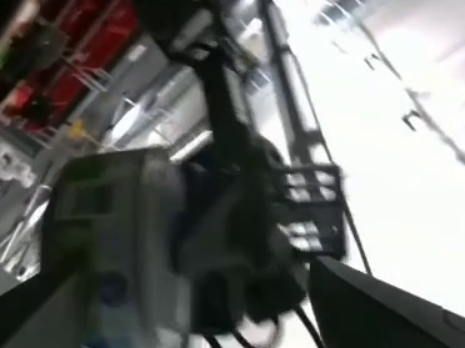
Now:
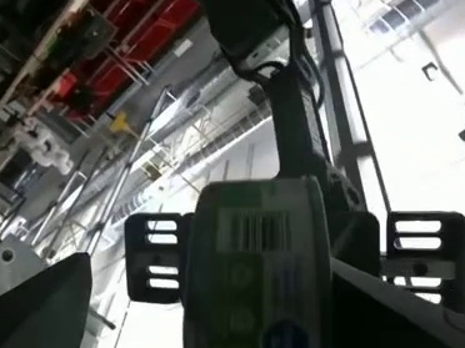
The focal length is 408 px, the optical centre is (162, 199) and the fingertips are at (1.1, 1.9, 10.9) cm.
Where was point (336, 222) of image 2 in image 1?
[220, 178]
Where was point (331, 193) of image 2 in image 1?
[251, 161]
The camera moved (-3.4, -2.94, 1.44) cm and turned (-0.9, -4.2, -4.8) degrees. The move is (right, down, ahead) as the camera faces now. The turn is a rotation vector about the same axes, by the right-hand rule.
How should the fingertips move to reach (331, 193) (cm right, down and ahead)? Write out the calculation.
Same point in image 1: (251, 161)
Lens distortion: small
With the camera's turn undone = (251, 161) rotated by (0.9, 4.2, 4.8) degrees = (286, 163)
Disparity in x = 286 - 331 = -45 px
Pixels from centre = 286 - 162 = 124 px
Depth = (focal length · move right - pixels from centre · move ahead) / disparity = (408 · (-3.4) - 124 · 1.44) / (-45) = (-1387.2 - 178.56) / (-45) = -1565.76 / (-45) = 34.8 cm
Right of the camera = (x - centre x) · depth / focal length = (331 - 162) · 34.8 / 408 = 14.4 cm
Down from the camera = (y - centre y) · depth / focal length = (193 - 199) · 34.8 / 408 = -0.5 cm
Offset = (right, down, depth) - fingertips = (14.4, -0.5, 34.8) - (1.1, 1.9, 10.9) = (13.3, -2.4, 23.9) cm
Would closing now pinch that exact spot? no
